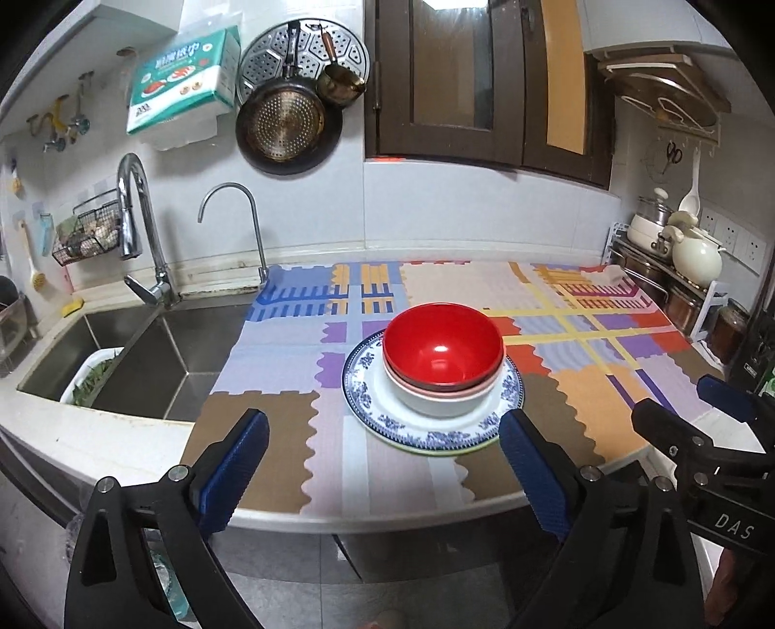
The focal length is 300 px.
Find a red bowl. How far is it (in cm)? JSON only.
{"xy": [437, 346], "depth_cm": 32.9}
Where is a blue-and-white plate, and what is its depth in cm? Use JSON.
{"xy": [372, 400], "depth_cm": 31.4}
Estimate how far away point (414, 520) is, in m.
0.224
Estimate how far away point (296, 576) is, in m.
0.467
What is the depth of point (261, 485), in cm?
24.1
